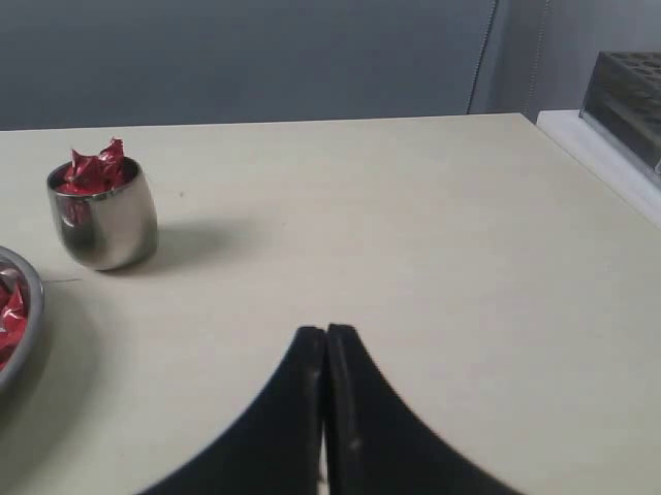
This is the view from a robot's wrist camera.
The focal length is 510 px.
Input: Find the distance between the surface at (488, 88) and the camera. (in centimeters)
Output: 94.4
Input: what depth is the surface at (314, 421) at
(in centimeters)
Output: 7.8
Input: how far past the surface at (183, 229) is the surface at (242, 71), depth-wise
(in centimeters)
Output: 38.3
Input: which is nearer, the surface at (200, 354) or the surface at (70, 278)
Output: surface at (200, 354)
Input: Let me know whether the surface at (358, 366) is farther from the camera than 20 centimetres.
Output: no
